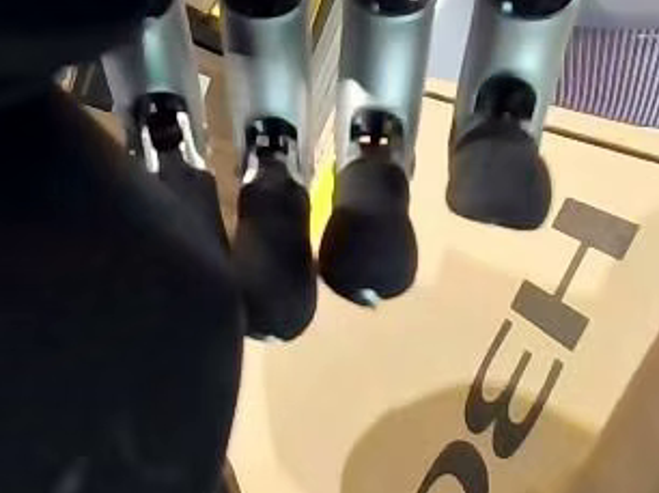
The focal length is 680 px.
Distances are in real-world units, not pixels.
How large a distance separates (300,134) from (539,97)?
0.148ft

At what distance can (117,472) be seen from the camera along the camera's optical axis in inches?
2.34

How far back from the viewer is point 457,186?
0.395ft

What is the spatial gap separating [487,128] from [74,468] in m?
0.09

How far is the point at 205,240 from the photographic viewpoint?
0.07 meters

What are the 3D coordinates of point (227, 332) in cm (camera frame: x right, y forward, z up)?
(-1.1, 7.0, -0.9)

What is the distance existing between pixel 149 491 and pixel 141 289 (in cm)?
1.9

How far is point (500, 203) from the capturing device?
0.379 ft

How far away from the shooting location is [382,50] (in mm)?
119

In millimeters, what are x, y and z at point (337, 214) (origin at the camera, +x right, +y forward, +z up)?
(1, 119, 6)

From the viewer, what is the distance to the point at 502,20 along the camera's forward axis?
0.367 ft

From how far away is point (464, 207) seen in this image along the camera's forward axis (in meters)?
0.12

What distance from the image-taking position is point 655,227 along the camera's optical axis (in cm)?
21.9

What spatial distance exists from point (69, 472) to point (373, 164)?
83 mm

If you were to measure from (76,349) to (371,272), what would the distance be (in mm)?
59

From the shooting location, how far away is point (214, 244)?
0.08m

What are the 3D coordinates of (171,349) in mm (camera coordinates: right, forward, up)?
(-15, 64, -10)
